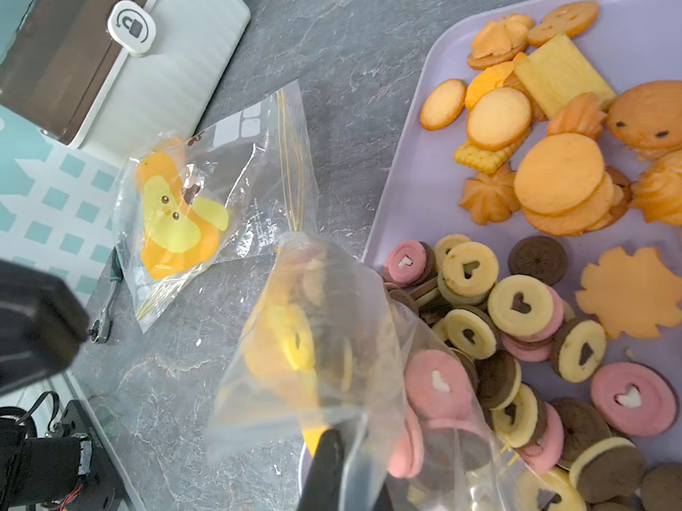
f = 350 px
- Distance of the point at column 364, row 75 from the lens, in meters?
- 0.373 meters
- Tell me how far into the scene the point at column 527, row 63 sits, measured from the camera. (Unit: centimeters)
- 23.3 centimeters
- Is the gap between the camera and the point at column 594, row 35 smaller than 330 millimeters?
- Yes
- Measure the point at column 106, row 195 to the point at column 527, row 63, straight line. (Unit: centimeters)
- 70.6 centimeters
